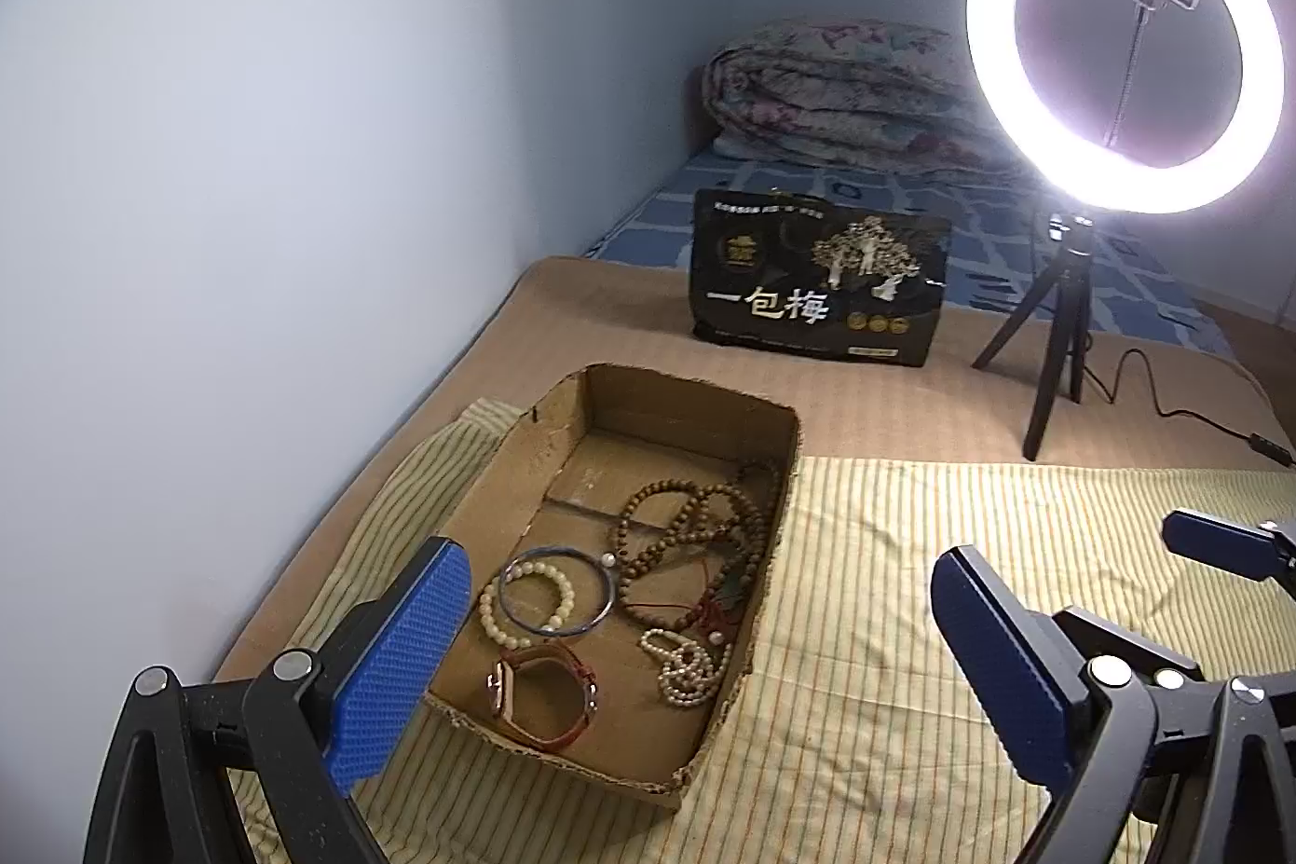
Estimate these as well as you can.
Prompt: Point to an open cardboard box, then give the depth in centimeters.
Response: column 694, row 408, 40 cm

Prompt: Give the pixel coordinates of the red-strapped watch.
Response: column 545, row 697

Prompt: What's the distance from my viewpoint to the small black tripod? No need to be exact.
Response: Roughly 41 cm.

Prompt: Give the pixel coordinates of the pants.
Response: No pants in this image.

